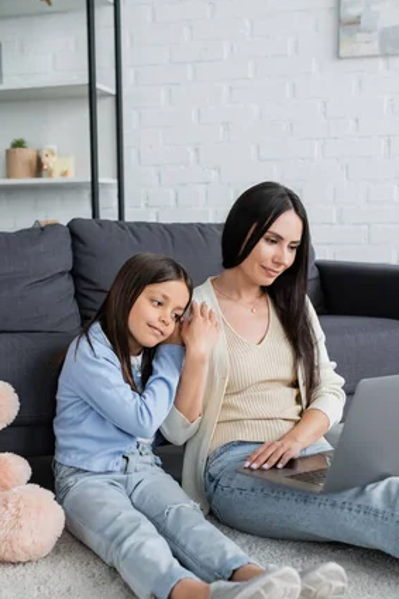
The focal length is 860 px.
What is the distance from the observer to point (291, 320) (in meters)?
1.76

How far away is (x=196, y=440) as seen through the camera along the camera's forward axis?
1.67m

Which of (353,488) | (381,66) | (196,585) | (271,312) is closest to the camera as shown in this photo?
(196,585)

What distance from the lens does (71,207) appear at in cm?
381

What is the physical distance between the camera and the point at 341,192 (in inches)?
141

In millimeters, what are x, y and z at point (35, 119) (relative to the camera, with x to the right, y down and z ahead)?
(-724, -797, 3837)

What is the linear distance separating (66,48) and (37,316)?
185 cm

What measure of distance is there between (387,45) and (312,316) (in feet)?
6.66

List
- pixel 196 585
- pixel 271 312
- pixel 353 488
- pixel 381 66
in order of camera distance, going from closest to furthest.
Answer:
pixel 196 585 < pixel 353 488 < pixel 271 312 < pixel 381 66

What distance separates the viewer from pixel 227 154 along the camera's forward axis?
3.68 metres

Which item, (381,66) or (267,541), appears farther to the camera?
(381,66)

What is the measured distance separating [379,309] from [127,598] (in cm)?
160

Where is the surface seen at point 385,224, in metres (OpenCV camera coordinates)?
(0.76, -0.30, 3.56)

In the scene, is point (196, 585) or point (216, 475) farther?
point (216, 475)

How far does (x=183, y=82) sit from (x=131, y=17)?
358mm

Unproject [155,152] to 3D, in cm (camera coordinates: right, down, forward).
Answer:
(-19, -63, 374)

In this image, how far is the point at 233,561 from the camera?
1318mm

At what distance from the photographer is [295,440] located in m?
1.60

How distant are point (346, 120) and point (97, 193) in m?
1.05

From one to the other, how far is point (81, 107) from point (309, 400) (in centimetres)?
241

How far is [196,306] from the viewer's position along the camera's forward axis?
1.67m

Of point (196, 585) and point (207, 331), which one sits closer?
point (196, 585)

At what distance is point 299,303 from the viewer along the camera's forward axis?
1.78 metres
